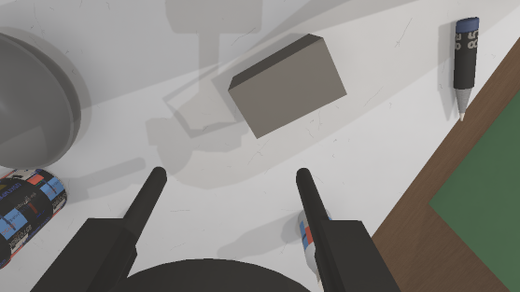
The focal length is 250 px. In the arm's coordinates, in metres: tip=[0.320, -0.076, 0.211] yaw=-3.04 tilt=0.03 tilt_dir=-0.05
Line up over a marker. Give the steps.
Marker: at (465, 61)
Spot straight below the gripper: (240, 114)
Error right in the image ≈ 0.211 m
Error up in the image ≈ 0.063 m
Image right, in the arm's axes = (cos(yaw), sin(yaw)) = (cos(-3.04), sin(-3.04)) = (-0.995, -0.101)
Image up, in the arm's axes = (-sin(yaw), cos(yaw)) = (0.101, -0.995)
Move = error right × image right + error up × image up = 0.211 × (-0.995, -0.101) + 0.063 × (0.101, -0.995) = (-0.204, -0.084) m
Goal = tip + move = (0.320, -0.076) + (-0.204, -0.084) = (0.116, -0.160) m
Distance to move = √((-0.204)² + (-0.084)²) = 0.221 m
Lined up already (within 0.02 m)? 0.221 ≥ 0.02, so no
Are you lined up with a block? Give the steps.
Block: at (287, 85)
Spot straight below the gripper: (240, 114)
Error right in the image ≈ 0.042 m
Error up in the image ≈ 0.047 m
Image right, in the arm's axes = (cos(yaw), sin(yaw)) = (cos(-3.04), sin(-3.04)) = (-0.995, -0.101)
Image up, in the arm's axes = (-sin(yaw), cos(yaw)) = (0.101, -0.995)
Move = error right × image right + error up × image up = 0.042 × (-0.995, -0.101) + 0.047 × (0.101, -0.995) = (-0.037, -0.051) m
Goal = tip + move = (0.320, -0.076) + (-0.037, -0.051) = (0.283, -0.127) m
Distance to move = √((-0.037)² + (-0.051)²) = 0.063 m
Lined up (within 0.02 m)? 0.063 ≥ 0.02, so no
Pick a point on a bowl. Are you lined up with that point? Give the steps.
Bowl: at (8, 100)
Spot straight below the gripper: (240, 114)
Error right in the image ≈ -0.255 m
Error up in the image ≈ 0.015 m
Image right, in the arm's axes = (cos(yaw), sin(yaw)) = (cos(-3.04), sin(-3.04)) = (-0.995, -0.101)
Image up, in the arm's axes = (-sin(yaw), cos(yaw)) = (0.101, -0.995)
Move = error right × image right + error up × image up = -0.255 × (-0.995, -0.101) + 0.015 × (0.101, -0.995) = (0.255, 0.011) m
Goal = tip + move = (0.320, -0.076) + (0.255, 0.011) = (0.575, -0.065) m
Distance to move = √(0.255² + 0.011²) = 0.255 m
Lined up (within 0.02 m)? 0.255 ≥ 0.02, so no
